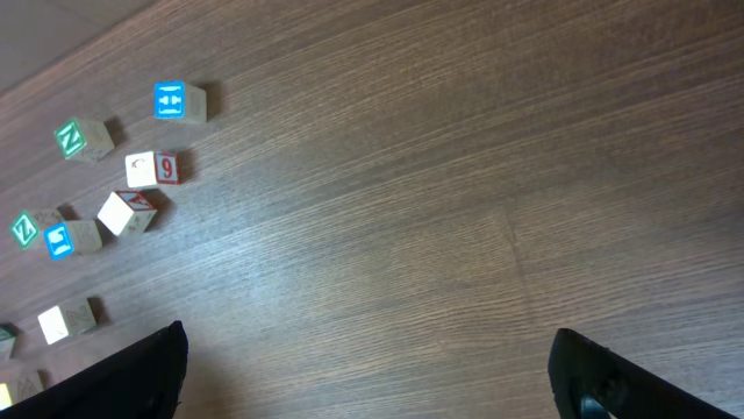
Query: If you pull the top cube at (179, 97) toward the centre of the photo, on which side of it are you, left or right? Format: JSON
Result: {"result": "right"}
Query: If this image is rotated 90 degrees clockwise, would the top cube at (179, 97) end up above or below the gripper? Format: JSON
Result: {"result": "above"}
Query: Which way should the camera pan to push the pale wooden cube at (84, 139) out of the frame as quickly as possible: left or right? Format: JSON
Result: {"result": "right"}
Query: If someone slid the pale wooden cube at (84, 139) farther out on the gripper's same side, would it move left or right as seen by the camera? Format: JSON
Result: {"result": "left"}
